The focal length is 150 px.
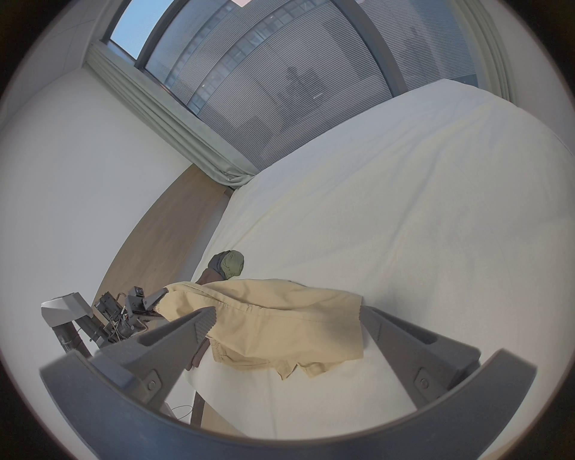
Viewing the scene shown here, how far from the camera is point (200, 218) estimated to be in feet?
3.656

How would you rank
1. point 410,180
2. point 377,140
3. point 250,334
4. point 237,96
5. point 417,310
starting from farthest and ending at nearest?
point 237,96
point 377,140
point 410,180
point 250,334
point 417,310

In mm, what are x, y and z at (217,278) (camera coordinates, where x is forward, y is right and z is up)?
(592, -282, -195)

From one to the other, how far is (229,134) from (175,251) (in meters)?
1.039

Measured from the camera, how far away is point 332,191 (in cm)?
50.5

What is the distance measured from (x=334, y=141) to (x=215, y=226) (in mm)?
1044

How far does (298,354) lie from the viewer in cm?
20.6

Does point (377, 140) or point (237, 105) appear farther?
point (237, 105)

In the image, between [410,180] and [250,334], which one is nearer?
[250,334]

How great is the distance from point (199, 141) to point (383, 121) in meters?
1.281

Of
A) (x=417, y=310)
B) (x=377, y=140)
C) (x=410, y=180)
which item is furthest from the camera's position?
(x=377, y=140)

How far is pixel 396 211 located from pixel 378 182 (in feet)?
0.414

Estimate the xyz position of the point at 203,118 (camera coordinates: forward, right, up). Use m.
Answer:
(1.059, -0.709, 0.966)

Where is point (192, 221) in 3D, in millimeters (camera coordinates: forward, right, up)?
(1055, -704, 72)

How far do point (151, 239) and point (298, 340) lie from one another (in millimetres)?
1072

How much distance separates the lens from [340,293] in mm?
284

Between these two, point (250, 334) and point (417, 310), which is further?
point (250, 334)

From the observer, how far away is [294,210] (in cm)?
58.2

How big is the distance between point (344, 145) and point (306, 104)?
2.087ft

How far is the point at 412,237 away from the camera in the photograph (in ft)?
0.847

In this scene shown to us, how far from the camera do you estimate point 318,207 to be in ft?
1.655

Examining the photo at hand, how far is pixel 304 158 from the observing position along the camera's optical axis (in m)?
0.847

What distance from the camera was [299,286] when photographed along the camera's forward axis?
13.97 inches
